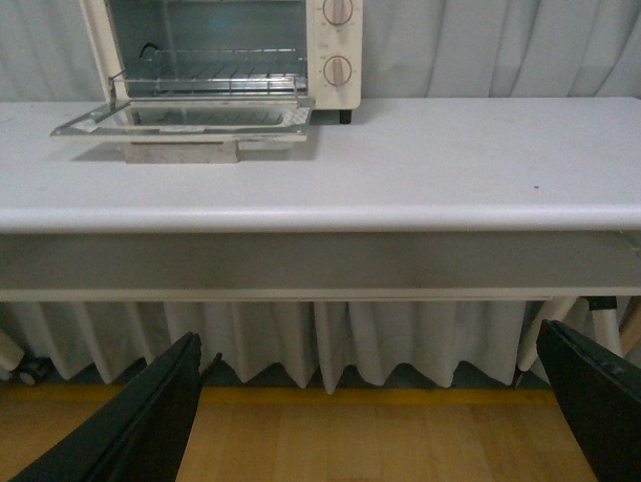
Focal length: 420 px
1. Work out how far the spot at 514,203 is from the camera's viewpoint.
41.1 centimetres.
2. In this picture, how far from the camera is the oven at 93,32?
About 52.9 centimetres from the camera.
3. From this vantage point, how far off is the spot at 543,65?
Approximately 70.0 centimetres.
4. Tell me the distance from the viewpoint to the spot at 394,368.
101.8 centimetres.
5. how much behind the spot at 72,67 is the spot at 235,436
Around 19.3 centimetres deeper.
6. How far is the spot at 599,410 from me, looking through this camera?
Roughly 8.1 centimetres.
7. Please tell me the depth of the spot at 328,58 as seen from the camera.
Maybe 53.9 centimetres.
